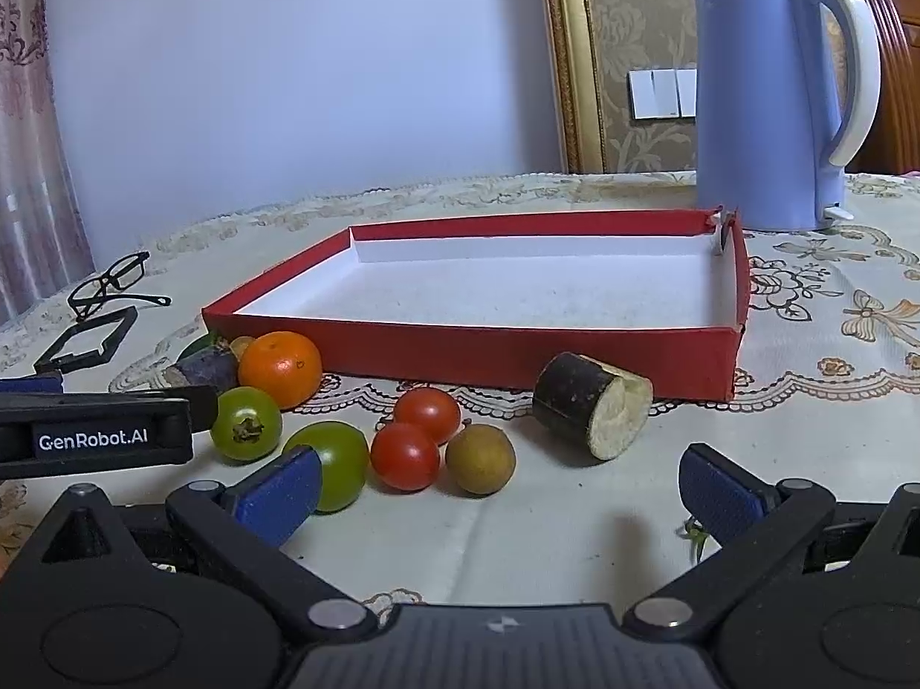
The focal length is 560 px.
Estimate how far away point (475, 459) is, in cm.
19.1
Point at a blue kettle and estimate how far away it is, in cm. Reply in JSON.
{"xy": [768, 105], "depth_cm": 40.2}
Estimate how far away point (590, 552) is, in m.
0.165
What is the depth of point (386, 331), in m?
0.269
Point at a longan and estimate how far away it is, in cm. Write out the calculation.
Position in the image: (481, 459)
Opposite edges: (458, 432), (502, 488)
Size in pixels = √((502 − 458)² + (488 − 432)²) = 71 px
Physical size ≈ 2.6 cm
Depth = focal length × physical size ÷ size in pixels = 560 × 2.6 ÷ 71 = 20.5 cm
